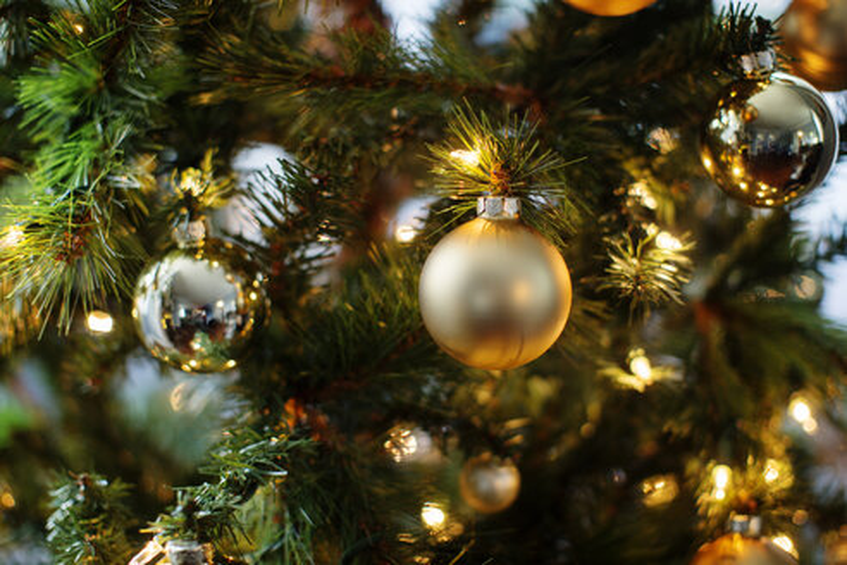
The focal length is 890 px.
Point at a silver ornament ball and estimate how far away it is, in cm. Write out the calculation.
Position in the image: (200, 305)
Endpoints: (147, 347), (253, 266)
Size in pixels = sqrt((253 - 147)**2 + (347 - 266)**2) = 133 px
Actual size ~ 6.1 cm
Depth = focal length * actual size / size in pixels = 890 * 6.1 / 133 = 40.8 cm
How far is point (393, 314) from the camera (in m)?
0.436
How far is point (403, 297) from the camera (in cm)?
43.4
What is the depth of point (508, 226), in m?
0.361
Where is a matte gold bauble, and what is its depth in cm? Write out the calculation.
Position in the image: (494, 290)
Endpoints: (493, 369), (496, 198)
Size in pixels = sqrt((496 - 493)**2 + (369 - 198)**2) = 171 px
Actual size ~ 6.7 cm
Depth = focal length * actual size / size in pixels = 890 * 6.7 / 171 = 34.9 cm
